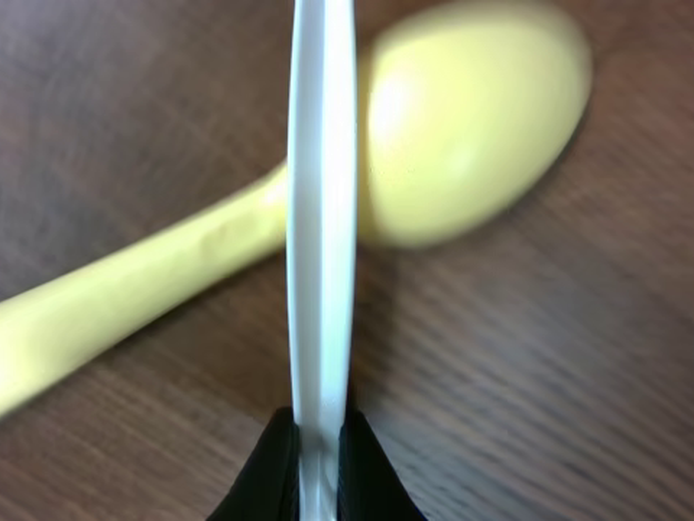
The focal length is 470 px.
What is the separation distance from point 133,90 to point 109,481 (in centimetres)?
8.3

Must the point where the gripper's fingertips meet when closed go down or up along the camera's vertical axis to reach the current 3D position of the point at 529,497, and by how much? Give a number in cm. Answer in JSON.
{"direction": "down", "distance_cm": 1.8}

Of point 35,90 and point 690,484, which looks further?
point 690,484

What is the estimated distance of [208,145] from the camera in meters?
0.086

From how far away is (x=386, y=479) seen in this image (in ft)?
0.212

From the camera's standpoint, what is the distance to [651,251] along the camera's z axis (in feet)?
0.311

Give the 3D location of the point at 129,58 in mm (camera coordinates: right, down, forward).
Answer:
(-40, -37, 82)

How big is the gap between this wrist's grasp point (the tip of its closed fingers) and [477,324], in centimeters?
3.9

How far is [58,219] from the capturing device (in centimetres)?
8.8

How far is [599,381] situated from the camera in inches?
3.95

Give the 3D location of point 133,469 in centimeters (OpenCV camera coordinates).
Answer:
(-4.7, 4.6, 10.0)

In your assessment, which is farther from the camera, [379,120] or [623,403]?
[623,403]

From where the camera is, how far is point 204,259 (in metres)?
0.086

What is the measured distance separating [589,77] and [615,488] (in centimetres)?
8.7

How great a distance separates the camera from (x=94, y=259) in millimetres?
90

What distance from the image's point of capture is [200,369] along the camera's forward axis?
96mm

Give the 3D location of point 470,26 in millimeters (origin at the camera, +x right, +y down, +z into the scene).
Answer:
(21, -39, 79)

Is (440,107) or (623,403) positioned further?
(623,403)

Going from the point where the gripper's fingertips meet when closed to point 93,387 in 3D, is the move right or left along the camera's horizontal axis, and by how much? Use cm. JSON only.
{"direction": "left", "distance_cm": 4.8}

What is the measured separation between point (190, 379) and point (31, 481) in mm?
45

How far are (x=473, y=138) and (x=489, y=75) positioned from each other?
0.41 inches

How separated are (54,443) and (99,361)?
23 mm

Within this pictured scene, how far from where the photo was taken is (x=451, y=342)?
97mm

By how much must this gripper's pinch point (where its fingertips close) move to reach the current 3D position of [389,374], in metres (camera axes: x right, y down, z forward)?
(0.015, -0.011, 0.003)
